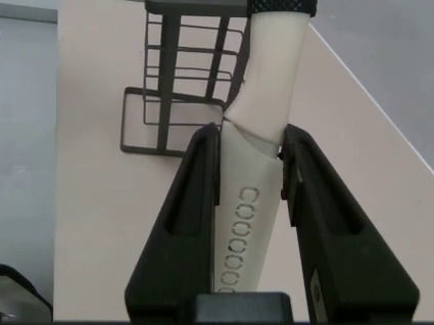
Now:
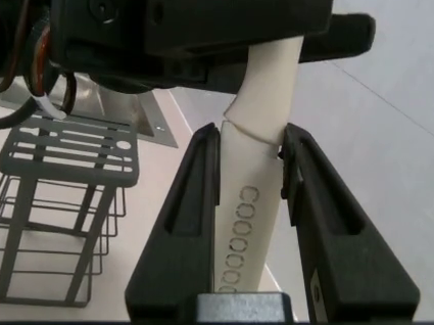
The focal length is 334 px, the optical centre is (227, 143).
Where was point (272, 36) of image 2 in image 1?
moved
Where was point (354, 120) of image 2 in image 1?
out of view
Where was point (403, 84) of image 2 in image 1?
out of view
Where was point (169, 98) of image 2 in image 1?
out of view
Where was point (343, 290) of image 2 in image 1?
on the gripper
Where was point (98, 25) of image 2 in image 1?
out of view
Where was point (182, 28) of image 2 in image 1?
out of view
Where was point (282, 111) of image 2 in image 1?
moved
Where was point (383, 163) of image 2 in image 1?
out of view
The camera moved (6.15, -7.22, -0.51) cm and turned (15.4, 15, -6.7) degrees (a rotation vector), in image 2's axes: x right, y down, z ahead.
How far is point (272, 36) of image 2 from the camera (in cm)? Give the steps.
Same point in image 1: it moved, so can't triangulate
Estimated depth ≈ 10.2 cm
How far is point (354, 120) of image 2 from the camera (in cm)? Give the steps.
Same point in image 1: out of view, so can't triangulate
Estimated depth ≈ 59.6 cm
